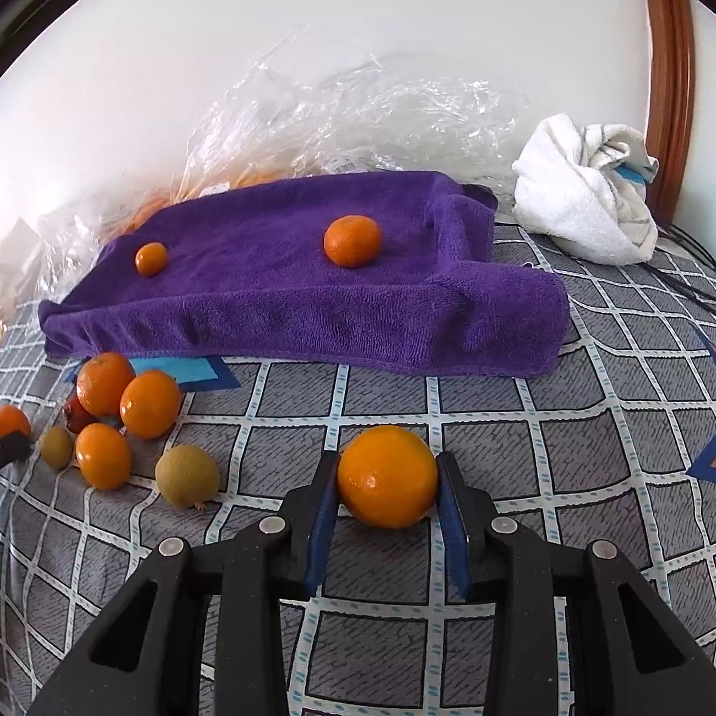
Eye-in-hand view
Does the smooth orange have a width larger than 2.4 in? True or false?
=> false
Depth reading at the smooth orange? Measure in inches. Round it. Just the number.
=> 4
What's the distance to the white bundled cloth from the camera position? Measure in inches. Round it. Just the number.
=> 7
